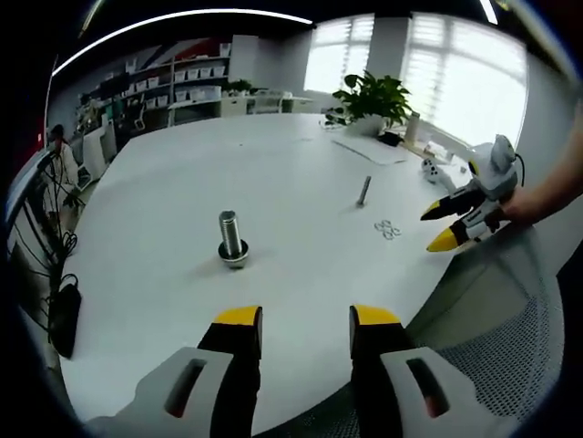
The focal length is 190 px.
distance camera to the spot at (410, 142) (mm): 1021
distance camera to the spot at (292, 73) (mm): 3610
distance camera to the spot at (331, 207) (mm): 332
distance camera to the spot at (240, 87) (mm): 2558
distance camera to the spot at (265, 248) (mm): 243
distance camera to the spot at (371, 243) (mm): 276
